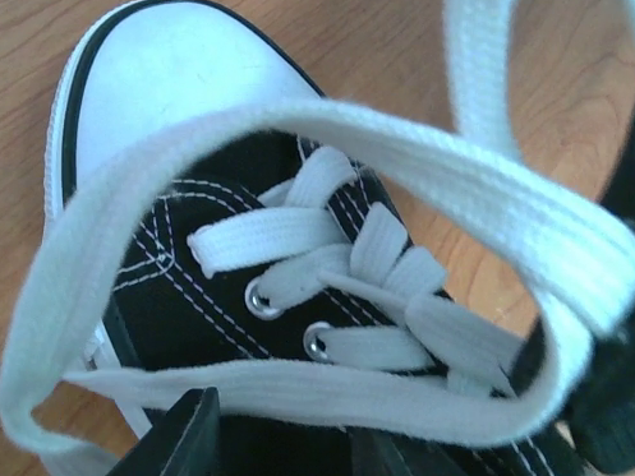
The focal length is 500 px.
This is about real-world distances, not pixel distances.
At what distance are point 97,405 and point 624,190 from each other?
0.128m

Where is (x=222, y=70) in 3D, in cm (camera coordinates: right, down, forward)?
(-2.5, -4.5, 13.2)

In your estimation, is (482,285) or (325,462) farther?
(482,285)

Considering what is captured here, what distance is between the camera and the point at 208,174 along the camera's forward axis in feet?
0.376

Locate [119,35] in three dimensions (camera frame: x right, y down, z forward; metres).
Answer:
(-0.052, -0.053, 0.127)

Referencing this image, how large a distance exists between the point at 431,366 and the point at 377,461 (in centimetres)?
3.4

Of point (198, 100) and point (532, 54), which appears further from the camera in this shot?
point (532, 54)

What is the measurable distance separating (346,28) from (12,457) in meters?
0.185

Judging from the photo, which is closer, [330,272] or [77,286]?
[77,286]

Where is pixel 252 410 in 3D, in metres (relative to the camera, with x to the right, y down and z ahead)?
(-0.012, 0.032, 0.093)

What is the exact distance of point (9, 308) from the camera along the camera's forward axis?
0.132 m

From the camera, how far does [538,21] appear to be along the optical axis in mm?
234

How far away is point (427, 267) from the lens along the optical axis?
0.104 metres

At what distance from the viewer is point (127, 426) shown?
0.130 metres

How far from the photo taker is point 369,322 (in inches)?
4.25

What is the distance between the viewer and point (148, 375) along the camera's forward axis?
0.106m

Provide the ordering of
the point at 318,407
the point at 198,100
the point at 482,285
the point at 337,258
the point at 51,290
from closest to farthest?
1. the point at 51,290
2. the point at 318,407
3. the point at 337,258
4. the point at 198,100
5. the point at 482,285

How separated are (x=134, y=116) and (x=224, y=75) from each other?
0.086ft

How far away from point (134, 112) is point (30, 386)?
0.244 ft

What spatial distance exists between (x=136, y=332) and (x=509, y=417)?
80 millimetres

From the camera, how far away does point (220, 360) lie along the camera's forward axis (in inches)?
4.38

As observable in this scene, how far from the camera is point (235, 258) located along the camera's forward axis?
0.336 ft

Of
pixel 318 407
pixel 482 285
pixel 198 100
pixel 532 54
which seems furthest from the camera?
pixel 532 54
